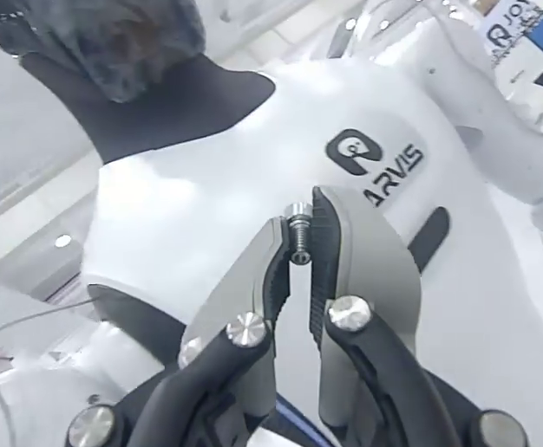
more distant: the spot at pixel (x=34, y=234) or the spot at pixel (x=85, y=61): spot at pixel (x=34, y=234)
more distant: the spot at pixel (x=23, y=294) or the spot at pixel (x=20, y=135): spot at pixel (x=23, y=294)
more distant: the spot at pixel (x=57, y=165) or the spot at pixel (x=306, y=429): spot at pixel (x=57, y=165)
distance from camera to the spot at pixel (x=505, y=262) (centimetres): 32
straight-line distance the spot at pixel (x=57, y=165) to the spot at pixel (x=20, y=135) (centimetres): 63
